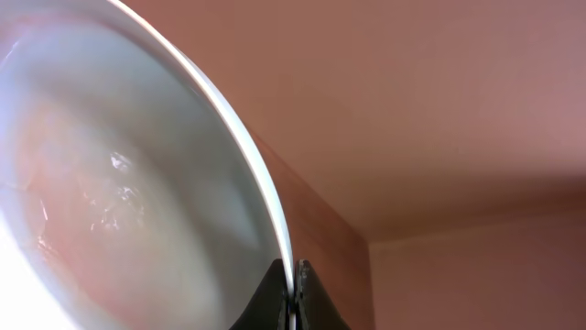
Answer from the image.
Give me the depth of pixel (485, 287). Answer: 28.8 inches
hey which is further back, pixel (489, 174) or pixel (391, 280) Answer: pixel (391, 280)
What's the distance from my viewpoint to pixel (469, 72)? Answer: 17.6 inches
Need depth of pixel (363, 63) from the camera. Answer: 17.4 inches
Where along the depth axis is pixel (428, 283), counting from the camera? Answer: 31.9 inches
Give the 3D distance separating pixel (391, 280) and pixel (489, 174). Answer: 16.4 inches
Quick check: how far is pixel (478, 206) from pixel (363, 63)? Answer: 21.5 inches
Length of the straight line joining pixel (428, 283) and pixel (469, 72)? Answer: 23.7 inches
